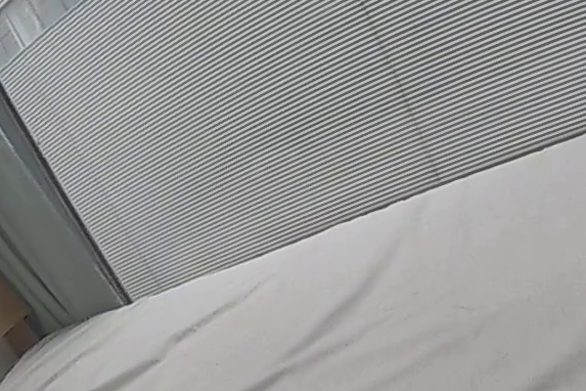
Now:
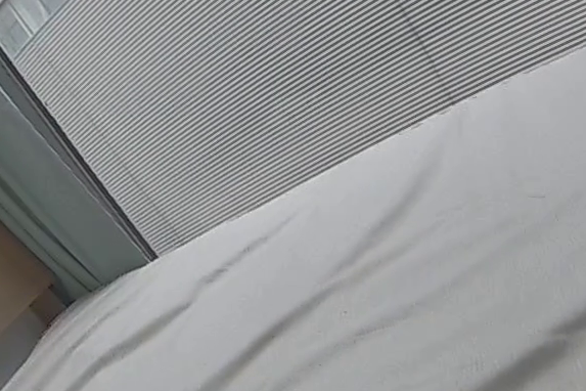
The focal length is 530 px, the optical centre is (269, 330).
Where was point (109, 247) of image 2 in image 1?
[86, 286]
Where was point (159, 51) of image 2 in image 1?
[150, 110]
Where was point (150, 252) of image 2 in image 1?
[124, 295]
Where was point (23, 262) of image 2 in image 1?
[1, 292]
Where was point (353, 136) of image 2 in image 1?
[323, 209]
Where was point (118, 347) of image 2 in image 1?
out of view
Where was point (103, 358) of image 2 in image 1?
out of view
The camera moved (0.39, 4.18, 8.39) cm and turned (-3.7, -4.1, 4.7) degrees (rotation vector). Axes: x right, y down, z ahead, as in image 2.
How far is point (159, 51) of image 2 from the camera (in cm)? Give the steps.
Same point in image 1: (150, 110)
Lens distortion: too large to triangulate
Depth by eye ≈ 105.0 cm
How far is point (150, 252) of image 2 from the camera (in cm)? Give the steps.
Same point in image 1: (124, 295)
Lens distortion: small
Without the rotation = (124, 295) rotated by (3.7, 4.1, -4.7) degrees = (160, 272)
Shift in y = 272 - 252 = 20 px
Pixels from centre = 272 - 330 = -58 px
Depth = (focal length · move down - pixels from centre · move ahead) / shift = (530 · 4.18 - (-58) · 8.39) / 20 = (2215.4 - (-486.62)) / 20 = 2702.02 / 20 = 135.1 cm
